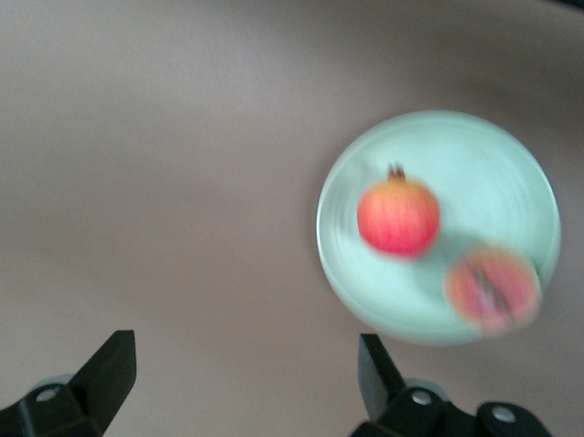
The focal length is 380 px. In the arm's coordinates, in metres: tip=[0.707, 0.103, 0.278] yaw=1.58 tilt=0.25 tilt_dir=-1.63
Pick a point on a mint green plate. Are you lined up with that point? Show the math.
Mint green plate: at (492, 189)
Spot straight below the gripper: (319, 236)
Error right in the image ≈ 0.169 m
Error up in the image ≈ 0.049 m
Image right, in the arm's axes = (cos(yaw), sin(yaw)) = (cos(1.58), sin(1.58)) = (-0.009, 1.000)
Image up, in the arm's axes = (-sin(yaw), cos(yaw)) = (-1.000, -0.009)
Move = error right × image right + error up × image up = 0.169 × (-0.009, 1.000) + 0.049 × (-1.000, -0.009) = (-0.051, 0.169) m
Goal = tip + move = (0.707, 0.103) + (-0.051, 0.169) = (0.656, 0.272) m
Distance to move = √((-0.051)² + 0.169²) = 0.177 m
Lined up (within 0.02 m)? 0.177 ≥ 0.02, so no
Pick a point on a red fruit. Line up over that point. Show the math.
Red fruit: at (398, 211)
Spot straight below the gripper: (319, 236)
Error right in the image ≈ 0.073 m
Error up in the image ≈ 0.037 m
Image right, in the arm's axes = (cos(yaw), sin(yaw)) = (cos(1.58), sin(1.58)) = (-0.009, 1.000)
Image up, in the arm's axes = (-sin(yaw), cos(yaw)) = (-1.000, -0.009)
Move = error right × image right + error up × image up = 0.073 × (-0.009, 1.000) + 0.037 × (-1.000, -0.009) = (-0.038, 0.073) m
Goal = tip + move = (0.707, 0.103) + (-0.038, 0.073) = (0.669, 0.176) m
Distance to move = √((-0.038)² + 0.073²) = 0.082 m
Lined up to begin with (within 0.02 m)? 0.082 ≥ 0.02, so no
